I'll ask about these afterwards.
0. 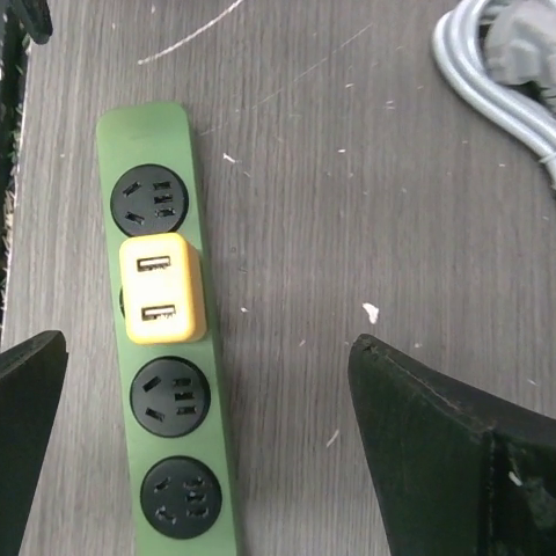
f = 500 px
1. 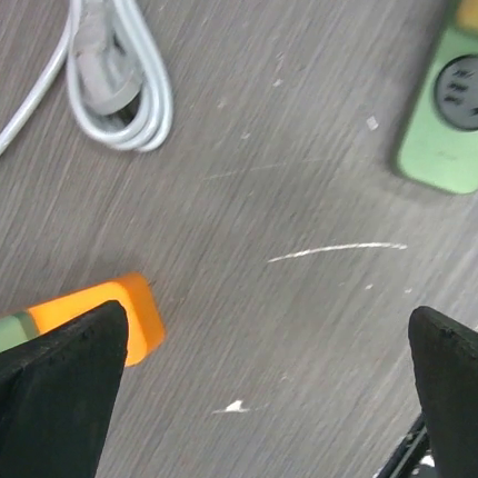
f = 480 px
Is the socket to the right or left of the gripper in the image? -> right
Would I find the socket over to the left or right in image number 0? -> left
